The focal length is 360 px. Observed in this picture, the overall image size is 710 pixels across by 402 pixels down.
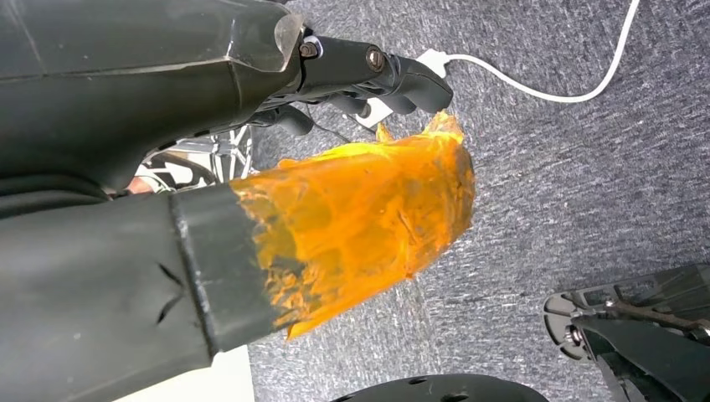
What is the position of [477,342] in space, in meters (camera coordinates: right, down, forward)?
(0.215, 0.255, 0.633)

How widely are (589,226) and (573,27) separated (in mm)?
287

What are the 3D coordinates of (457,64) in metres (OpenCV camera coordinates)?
(0.186, -0.243, 0.656)

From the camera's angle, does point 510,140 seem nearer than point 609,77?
No

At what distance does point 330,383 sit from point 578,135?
2.636 feet

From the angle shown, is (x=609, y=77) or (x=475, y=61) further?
(x=475, y=61)

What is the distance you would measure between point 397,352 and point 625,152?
556 millimetres

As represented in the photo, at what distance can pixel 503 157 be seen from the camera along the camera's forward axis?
23.45 inches

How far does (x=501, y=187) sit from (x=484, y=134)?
96mm

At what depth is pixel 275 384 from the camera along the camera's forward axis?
3.694 feet

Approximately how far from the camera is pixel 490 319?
0.616 m

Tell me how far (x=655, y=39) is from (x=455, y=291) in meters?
0.470

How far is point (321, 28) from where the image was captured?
3.070 ft

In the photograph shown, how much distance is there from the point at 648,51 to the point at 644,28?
32mm

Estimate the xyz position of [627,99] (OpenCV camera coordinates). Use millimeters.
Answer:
(359, -131, 471)

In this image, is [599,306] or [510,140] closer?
[599,306]

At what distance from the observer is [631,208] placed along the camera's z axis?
1.540 feet

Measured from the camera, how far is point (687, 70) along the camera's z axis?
1.408ft

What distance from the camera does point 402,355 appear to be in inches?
29.75

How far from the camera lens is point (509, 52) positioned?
1.920 ft

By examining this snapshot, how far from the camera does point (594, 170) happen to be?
1.641 feet
